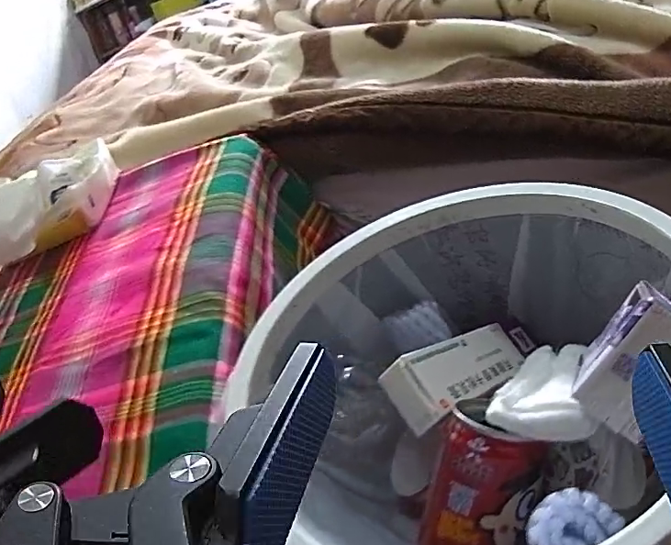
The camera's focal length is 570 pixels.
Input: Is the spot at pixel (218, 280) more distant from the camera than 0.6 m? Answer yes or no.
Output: no
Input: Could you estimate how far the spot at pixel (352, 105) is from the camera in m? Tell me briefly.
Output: The camera is 0.563 m from the spot at pixel (352, 105).
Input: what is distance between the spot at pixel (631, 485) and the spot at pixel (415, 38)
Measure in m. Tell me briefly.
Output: Roughly 0.626 m.
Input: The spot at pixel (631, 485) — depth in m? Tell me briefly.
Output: Around 0.220 m.
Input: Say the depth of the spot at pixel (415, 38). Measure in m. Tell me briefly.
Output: Estimated at 0.695 m.
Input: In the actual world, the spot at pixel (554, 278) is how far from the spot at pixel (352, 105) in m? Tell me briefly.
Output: Just about 0.319 m.
